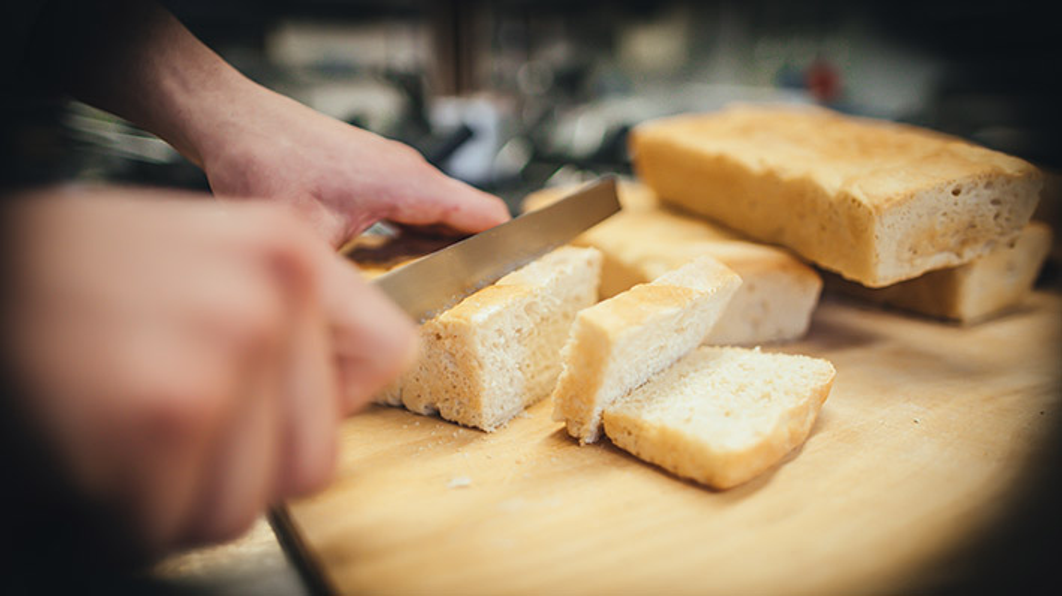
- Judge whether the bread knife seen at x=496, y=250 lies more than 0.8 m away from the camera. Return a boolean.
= false
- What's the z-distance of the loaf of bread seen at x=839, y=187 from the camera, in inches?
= 15.1
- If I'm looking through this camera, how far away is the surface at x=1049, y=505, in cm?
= 27.0
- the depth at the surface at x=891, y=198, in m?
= 0.362
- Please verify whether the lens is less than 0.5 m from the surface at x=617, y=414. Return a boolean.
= true
